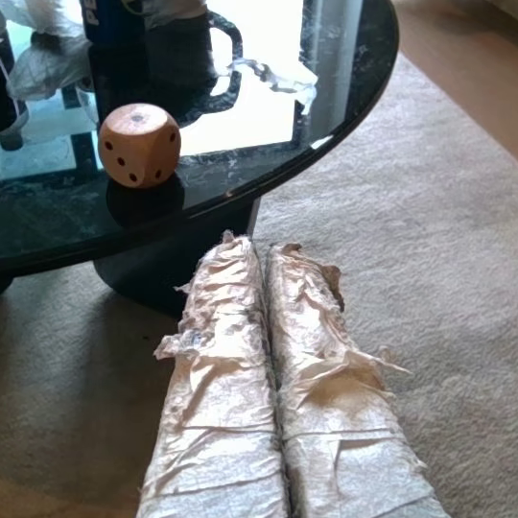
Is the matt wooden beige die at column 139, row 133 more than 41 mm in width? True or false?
True.

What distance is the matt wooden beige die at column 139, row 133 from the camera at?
Approx. 46.8 cm.

